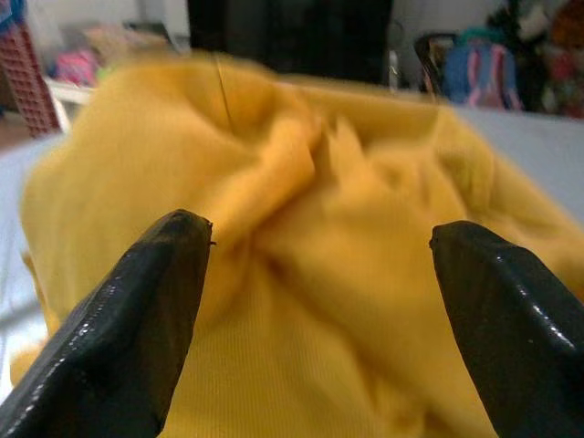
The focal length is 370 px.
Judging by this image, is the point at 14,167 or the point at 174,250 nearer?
the point at 174,250

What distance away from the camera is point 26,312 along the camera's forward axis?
0.674 ft

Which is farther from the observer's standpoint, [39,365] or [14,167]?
[14,167]

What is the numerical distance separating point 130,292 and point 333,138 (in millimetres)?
115

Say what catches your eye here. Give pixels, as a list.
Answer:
- yellow cloth [319,301]

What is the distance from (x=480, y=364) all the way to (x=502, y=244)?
0.085ft

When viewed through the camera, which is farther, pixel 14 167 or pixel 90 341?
pixel 14 167

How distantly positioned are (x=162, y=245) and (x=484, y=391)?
0.073 meters

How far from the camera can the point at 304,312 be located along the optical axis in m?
0.119

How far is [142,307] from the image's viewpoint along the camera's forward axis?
63 mm

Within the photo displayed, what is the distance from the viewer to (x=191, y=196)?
119 mm

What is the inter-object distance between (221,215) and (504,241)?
7.6 centimetres

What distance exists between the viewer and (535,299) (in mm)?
65

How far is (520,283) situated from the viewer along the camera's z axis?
68 millimetres

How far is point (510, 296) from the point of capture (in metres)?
0.068

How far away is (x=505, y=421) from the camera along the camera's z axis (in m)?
0.071

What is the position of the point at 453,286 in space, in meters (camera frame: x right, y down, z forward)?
(0.040, 0.018, 0.091)

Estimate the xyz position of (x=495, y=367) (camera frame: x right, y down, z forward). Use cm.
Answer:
(4.0, 3.0, 7.3)
